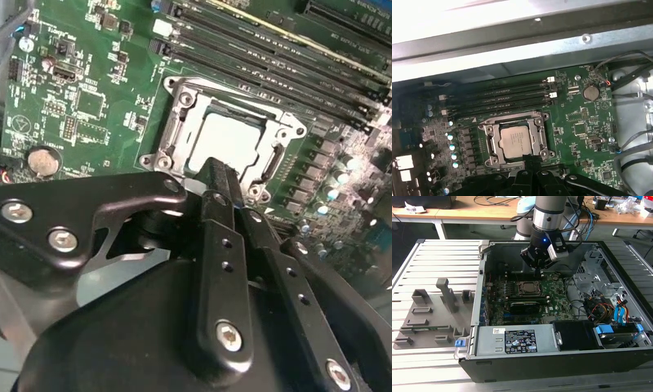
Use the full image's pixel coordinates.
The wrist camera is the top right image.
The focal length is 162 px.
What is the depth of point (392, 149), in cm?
21.5
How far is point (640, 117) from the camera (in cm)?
24.4
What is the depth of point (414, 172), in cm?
22.2
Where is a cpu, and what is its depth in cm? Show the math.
Location: (515, 142)
Edges: (498, 144), (530, 139)
Apparent span = sqrt((530 - 498)**2 + (144 - 139)**2) = 32 px
True span ~ 4.5 cm
Depth = focal length * true span / apparent span = 162 * 4.5 / 32 = 22.8 cm
